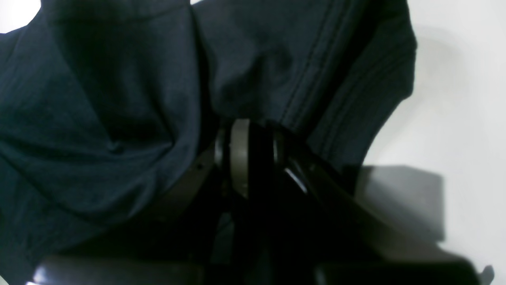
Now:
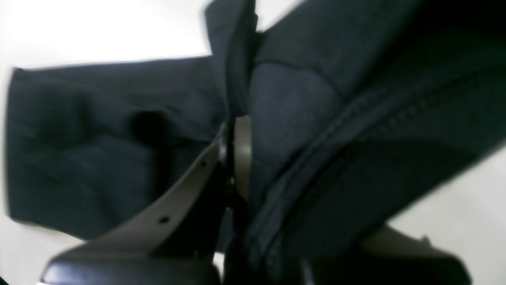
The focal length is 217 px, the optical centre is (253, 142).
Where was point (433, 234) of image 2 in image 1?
out of view
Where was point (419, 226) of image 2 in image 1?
out of view
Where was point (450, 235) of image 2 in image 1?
out of view
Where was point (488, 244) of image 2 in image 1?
out of view
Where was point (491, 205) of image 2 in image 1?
out of view
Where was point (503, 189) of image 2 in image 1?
out of view
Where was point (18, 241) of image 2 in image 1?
out of view
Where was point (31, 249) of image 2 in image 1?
out of view
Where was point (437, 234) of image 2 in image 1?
out of view
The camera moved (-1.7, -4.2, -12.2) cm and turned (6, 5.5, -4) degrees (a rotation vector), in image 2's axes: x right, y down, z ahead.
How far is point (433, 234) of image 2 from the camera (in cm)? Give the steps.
In image 1: out of view, so can't triangulate
Estimated depth ≈ 22.1 cm
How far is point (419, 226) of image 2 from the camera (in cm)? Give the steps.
In image 1: out of view, so can't triangulate
Estimated depth ≈ 22.4 cm
